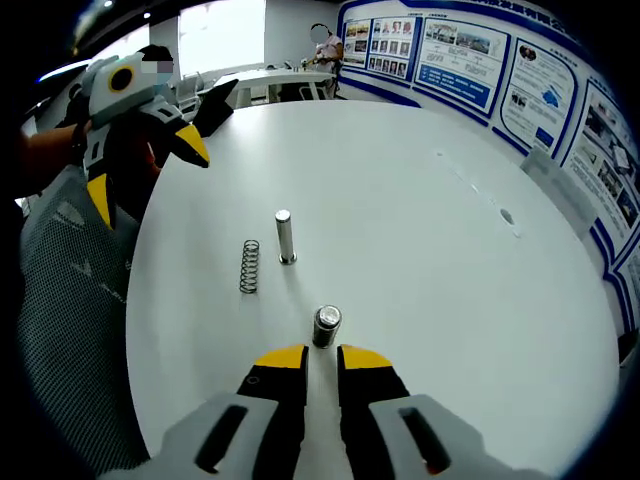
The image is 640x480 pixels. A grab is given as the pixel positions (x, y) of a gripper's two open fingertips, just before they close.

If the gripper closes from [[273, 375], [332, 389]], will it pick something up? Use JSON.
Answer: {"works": false, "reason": "misses"}

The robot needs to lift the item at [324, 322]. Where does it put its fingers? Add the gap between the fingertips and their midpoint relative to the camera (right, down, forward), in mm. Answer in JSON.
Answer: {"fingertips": [[296, 324], [351, 337]], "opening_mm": 37, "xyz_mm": [0, 56, 131]}

